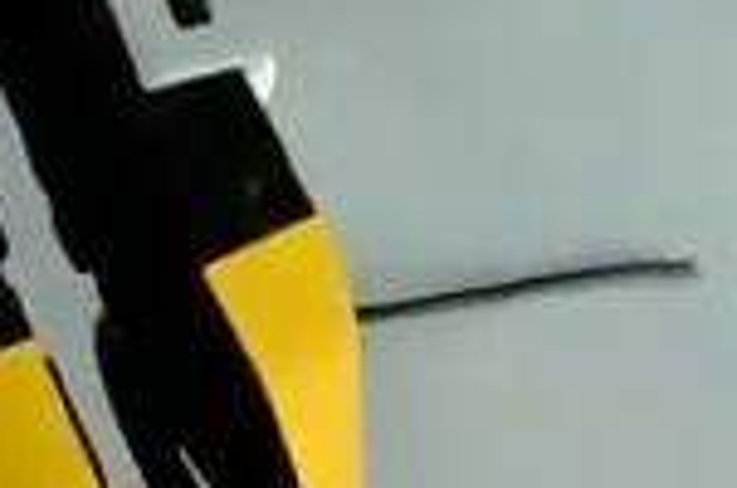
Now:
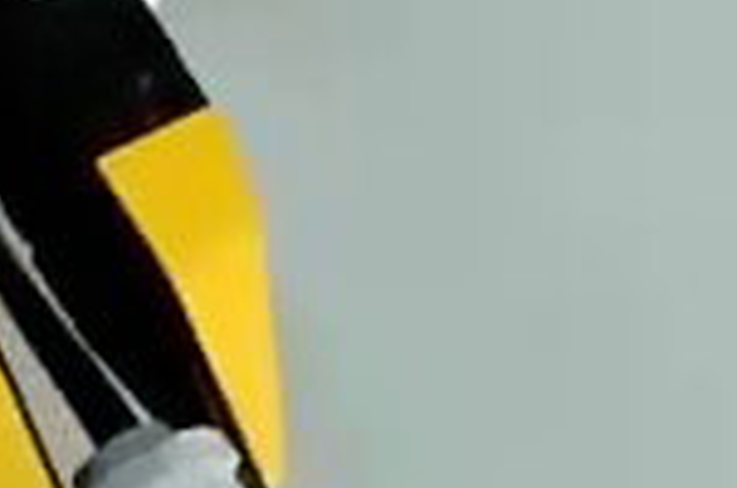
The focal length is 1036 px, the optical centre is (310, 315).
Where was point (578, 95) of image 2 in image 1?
[652, 127]
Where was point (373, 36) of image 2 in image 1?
[455, 56]
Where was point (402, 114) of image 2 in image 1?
[482, 136]
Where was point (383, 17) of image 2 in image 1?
[465, 37]
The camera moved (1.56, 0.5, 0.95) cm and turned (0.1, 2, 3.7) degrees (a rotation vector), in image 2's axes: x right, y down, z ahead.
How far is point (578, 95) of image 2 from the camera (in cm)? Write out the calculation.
In image 1: (652, 127)
Lens distortion: too large to triangulate
Depth by eye ≈ 49.4 cm
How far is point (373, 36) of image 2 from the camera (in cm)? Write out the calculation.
In image 1: (455, 56)
Lens distortion: too large to triangulate
Depth by eye ≈ 50.0 cm
